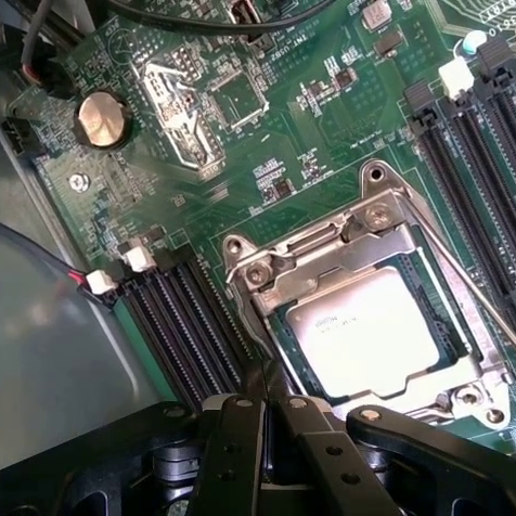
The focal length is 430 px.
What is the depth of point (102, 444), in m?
0.09
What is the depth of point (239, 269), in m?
0.16
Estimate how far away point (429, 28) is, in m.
0.13
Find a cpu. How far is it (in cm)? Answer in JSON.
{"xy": [372, 326], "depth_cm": 14.8}
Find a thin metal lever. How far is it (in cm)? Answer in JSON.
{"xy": [479, 294], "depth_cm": 13.9}
